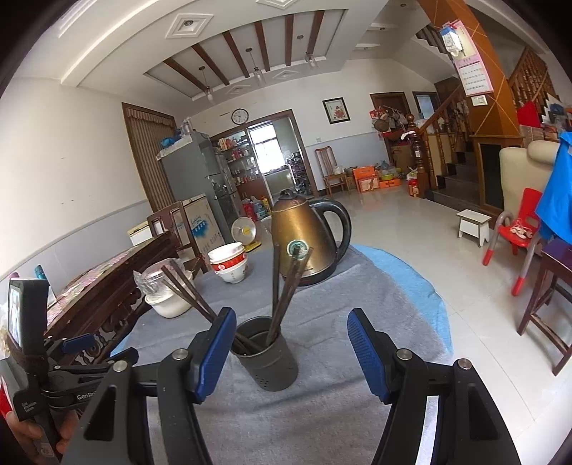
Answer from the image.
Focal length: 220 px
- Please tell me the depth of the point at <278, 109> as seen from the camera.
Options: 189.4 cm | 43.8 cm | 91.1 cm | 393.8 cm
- 393.8 cm
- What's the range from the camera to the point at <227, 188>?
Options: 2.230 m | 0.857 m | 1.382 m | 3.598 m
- 3.598 m
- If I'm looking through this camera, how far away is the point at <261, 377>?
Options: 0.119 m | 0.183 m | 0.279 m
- 0.279 m
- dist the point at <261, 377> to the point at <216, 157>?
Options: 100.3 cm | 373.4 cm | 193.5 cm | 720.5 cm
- 373.4 cm
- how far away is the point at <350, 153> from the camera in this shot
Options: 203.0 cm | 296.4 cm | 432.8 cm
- 432.8 cm
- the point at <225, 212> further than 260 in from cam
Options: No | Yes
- No
